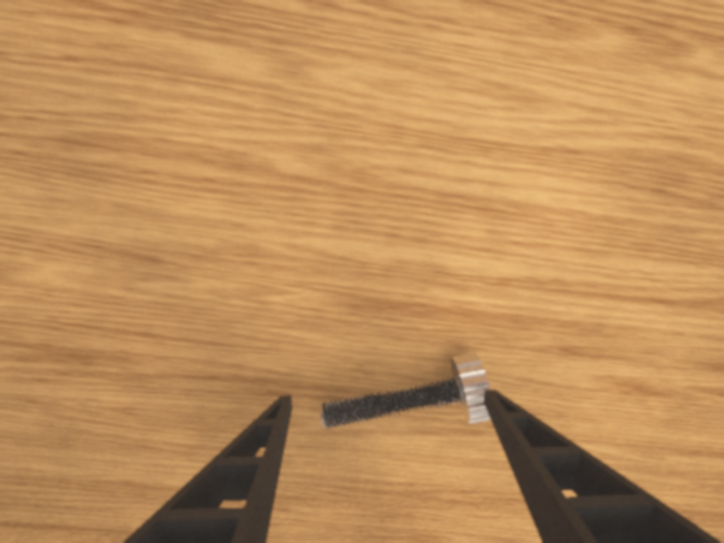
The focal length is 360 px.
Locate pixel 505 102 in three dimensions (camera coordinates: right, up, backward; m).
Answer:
(0.052, 0.061, -0.129)

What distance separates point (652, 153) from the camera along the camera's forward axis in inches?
5.40

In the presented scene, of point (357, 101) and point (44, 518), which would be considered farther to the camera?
point (44, 518)

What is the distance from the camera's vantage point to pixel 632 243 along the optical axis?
15.1 centimetres

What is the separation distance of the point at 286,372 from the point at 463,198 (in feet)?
0.366

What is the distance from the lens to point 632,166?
0.456 feet

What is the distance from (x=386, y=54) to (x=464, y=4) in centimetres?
2.9

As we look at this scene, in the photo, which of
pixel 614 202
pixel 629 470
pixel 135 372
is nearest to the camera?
pixel 614 202

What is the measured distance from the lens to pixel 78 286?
0.151 meters

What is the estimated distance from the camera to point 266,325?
16.1cm

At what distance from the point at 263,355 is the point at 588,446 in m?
0.179

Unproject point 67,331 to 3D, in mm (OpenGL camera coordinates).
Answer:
(-131, -27, -159)

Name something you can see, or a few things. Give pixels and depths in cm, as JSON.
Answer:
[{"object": "bolt", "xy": [417, 398], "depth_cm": 15.7}]

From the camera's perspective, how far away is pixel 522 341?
168 mm

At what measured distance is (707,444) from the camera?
0.196 metres

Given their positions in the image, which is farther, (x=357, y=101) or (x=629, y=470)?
(x=629, y=470)

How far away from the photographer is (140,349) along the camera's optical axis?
0.164 meters

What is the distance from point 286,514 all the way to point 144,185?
0.624 feet
